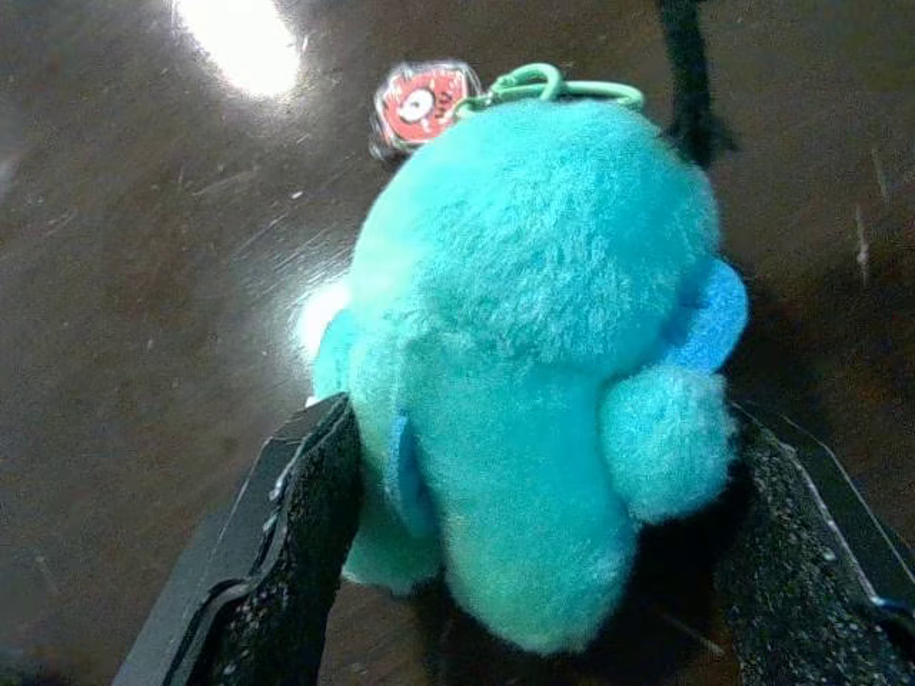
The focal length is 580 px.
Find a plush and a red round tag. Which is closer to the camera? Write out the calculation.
Plush: at (538, 370), depth ≈ 8.2 cm
Red round tag: at (423, 105), depth ≈ 15.4 cm
Compare the depths: 8.2 < 15.4
Closer to the camera: plush
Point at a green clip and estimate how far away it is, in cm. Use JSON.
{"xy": [551, 85], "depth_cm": 13.9}
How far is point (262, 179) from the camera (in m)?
0.16
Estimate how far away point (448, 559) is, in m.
0.10
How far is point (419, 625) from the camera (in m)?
0.12
